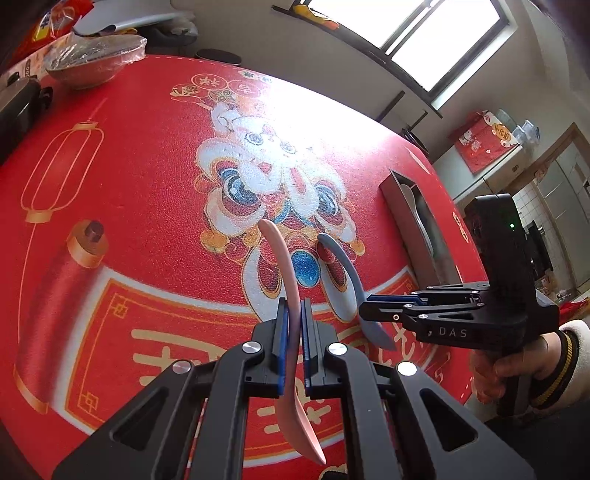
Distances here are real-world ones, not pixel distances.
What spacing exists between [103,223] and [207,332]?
13.0cm

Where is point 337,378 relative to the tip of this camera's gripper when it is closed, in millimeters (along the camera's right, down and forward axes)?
(16, 12, -62)

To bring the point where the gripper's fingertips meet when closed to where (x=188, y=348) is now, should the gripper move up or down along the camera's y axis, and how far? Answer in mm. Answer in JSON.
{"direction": "down", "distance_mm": 39}

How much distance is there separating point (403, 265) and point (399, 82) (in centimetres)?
150.8

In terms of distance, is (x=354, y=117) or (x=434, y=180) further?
(x=434, y=180)

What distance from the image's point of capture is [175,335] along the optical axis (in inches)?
5.50

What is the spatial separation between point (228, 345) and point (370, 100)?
5.391 ft

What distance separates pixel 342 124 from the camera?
0.469 meters

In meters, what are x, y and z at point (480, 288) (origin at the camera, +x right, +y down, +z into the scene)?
(0.178, 0.041, 0.159)

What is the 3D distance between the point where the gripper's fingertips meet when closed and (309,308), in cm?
2.3

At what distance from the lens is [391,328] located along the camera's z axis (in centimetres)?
24.0

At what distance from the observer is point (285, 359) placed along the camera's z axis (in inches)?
3.14

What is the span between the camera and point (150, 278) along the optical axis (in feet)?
0.490

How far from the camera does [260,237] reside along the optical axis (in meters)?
0.216

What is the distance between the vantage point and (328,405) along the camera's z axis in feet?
0.533

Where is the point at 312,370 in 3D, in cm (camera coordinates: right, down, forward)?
(0.7, 4.4, 7.2)

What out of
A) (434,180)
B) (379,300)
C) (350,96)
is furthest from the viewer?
(350,96)

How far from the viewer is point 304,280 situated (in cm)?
21.7

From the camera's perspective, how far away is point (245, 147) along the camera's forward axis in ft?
0.888

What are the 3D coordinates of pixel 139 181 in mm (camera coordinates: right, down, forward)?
(-150, -63, 179)

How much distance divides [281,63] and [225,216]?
121.9cm

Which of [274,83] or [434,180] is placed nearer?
[274,83]

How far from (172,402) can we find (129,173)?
0.217 m

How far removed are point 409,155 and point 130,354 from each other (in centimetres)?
80.7

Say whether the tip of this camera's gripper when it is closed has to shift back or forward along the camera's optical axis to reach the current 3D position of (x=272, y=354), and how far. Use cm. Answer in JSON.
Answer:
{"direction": "back", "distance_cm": 5.3}

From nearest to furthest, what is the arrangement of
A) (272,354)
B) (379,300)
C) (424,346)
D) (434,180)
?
(272,354), (379,300), (424,346), (434,180)

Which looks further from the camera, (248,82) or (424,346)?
(248,82)
